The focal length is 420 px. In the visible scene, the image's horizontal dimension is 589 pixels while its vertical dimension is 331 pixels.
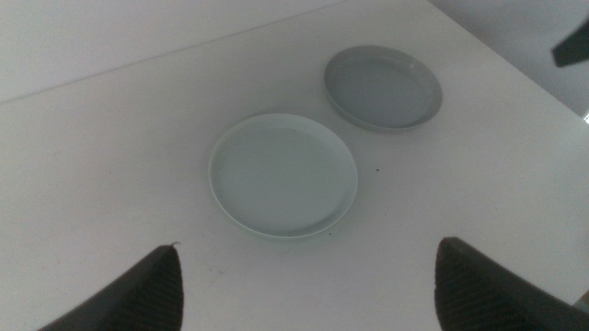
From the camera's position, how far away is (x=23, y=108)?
565 millimetres

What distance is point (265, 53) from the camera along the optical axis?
2.232ft

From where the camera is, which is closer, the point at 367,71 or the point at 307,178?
the point at 307,178

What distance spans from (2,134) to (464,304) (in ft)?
2.00

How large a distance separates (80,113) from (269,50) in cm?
29.9

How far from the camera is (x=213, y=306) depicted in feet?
1.42

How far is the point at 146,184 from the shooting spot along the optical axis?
0.51m

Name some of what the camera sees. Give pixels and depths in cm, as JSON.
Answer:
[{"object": "white bowl", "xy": [282, 173], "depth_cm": 53.7}, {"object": "grey bowl", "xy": [383, 87], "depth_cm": 65.8}]

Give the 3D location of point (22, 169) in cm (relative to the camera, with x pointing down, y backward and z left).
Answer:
(0.2, -50.8, 33.6)

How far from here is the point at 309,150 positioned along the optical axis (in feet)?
1.86

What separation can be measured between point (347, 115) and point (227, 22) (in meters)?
0.26

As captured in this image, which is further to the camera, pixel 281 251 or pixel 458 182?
pixel 458 182

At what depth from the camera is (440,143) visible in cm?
60.0

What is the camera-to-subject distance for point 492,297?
0.09m

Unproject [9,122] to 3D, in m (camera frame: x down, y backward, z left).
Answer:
(-0.059, -0.548, 0.380)

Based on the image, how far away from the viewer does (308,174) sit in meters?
0.54

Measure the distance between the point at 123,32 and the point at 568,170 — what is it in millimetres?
662

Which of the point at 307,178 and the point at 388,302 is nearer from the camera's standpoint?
the point at 388,302
